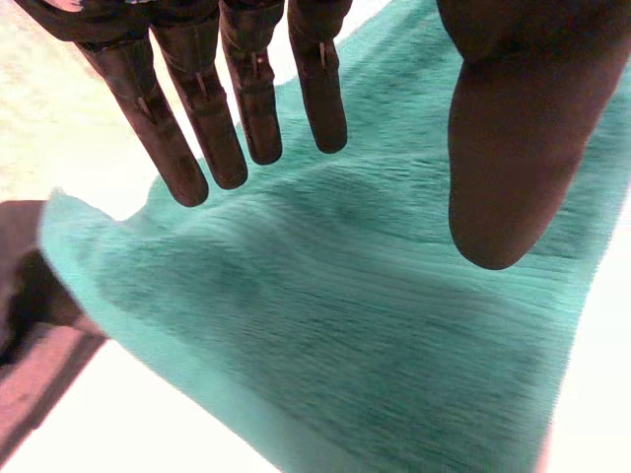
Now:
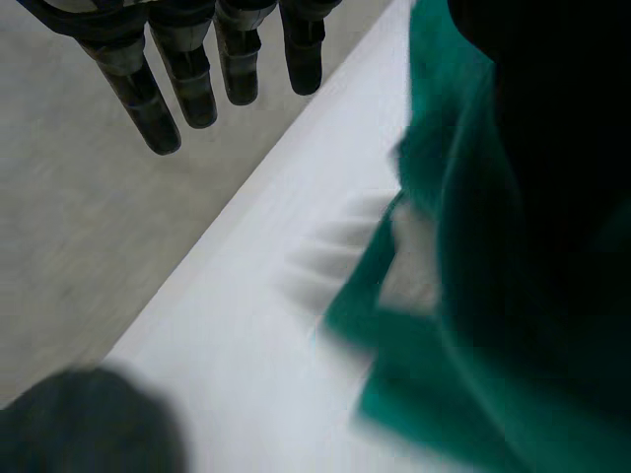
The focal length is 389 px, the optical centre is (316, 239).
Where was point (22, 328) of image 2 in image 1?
out of view
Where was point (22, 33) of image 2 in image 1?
out of view
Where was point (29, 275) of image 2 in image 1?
out of view
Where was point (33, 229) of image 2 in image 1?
out of view
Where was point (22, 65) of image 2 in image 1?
out of view
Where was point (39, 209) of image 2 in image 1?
out of view
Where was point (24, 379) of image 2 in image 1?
out of view
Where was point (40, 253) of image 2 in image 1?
out of view
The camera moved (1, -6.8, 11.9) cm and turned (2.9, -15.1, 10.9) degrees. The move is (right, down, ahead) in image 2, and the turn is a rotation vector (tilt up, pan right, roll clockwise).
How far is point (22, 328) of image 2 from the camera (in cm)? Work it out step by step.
Same point in image 1: out of view, so can't triangulate
Estimated depth ≈ 52.5 cm
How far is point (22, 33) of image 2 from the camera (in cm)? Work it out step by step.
Same point in image 1: out of view, so can't triangulate
Estimated depth ≈ 50.0 cm
